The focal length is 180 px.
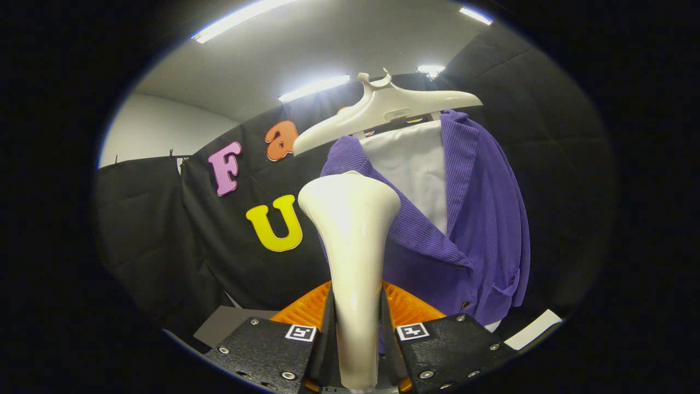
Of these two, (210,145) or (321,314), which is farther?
(210,145)

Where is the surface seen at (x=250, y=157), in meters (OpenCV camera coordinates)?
(-0.551, -0.282, 0.810)

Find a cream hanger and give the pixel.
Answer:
(383, 109)

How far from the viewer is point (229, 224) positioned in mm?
819

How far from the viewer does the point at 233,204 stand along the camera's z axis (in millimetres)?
819

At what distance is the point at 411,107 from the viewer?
0.242 metres

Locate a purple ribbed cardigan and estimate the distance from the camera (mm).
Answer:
(481, 218), 220 mm

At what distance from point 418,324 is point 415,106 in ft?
1.032

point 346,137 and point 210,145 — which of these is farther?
point 210,145

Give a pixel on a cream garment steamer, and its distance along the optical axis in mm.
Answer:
(353, 257), 114 mm

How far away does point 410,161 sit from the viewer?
0.815ft

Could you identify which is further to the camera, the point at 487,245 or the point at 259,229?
the point at 259,229

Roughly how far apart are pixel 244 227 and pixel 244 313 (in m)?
0.546

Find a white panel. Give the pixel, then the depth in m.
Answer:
(415, 163), 0.248 m

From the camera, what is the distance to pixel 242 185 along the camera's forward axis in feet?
2.684

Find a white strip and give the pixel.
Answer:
(532,329)

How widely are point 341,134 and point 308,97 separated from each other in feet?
2.641

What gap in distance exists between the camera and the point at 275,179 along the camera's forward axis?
32.45 inches

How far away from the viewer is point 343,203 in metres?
0.126

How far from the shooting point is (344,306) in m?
0.101

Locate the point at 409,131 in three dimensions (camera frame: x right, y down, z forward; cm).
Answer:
(8.2, -12.4, 23.7)

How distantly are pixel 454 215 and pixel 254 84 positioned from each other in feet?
8.030
